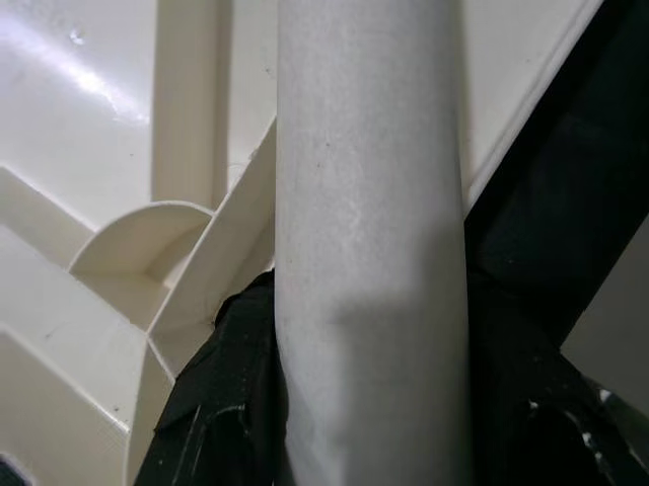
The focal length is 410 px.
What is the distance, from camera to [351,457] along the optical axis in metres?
0.07

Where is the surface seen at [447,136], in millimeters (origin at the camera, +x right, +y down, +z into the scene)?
(21, -17, 69)

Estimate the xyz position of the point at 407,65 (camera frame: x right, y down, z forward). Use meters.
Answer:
(0.014, -0.030, 0.071)

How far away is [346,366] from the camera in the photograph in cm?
6.3

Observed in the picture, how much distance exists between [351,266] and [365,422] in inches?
1.00

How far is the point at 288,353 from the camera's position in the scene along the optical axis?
0.226 ft

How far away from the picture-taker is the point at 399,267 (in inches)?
2.48

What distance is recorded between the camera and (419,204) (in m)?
0.07

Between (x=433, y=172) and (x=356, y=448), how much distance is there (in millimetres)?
46

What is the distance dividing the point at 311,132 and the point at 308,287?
0.03m

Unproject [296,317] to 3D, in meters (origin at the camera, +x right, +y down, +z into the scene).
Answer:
(-0.005, 0.014, 0.068)

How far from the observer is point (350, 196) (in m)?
0.06

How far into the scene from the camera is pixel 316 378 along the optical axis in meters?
0.07

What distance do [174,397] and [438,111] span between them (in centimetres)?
6.4

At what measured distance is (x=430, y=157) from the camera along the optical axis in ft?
0.22

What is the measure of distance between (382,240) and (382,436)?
1.25 inches

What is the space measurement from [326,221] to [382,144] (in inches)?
0.61

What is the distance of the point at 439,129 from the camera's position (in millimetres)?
68
